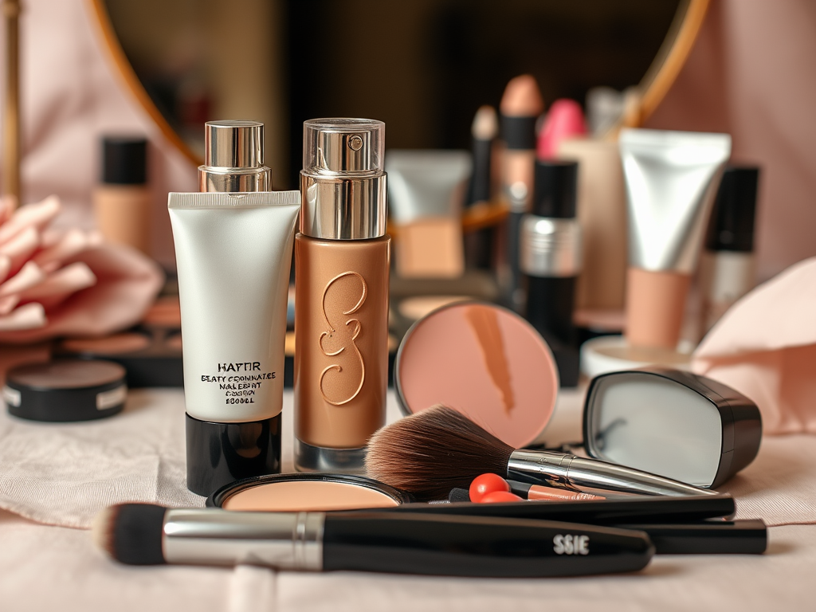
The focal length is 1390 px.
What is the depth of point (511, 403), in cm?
51.9
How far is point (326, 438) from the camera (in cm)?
47.7
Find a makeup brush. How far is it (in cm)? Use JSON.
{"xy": [366, 540], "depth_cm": 40.7}
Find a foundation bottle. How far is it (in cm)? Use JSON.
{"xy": [341, 295], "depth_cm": 46.6}
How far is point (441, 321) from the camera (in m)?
0.528
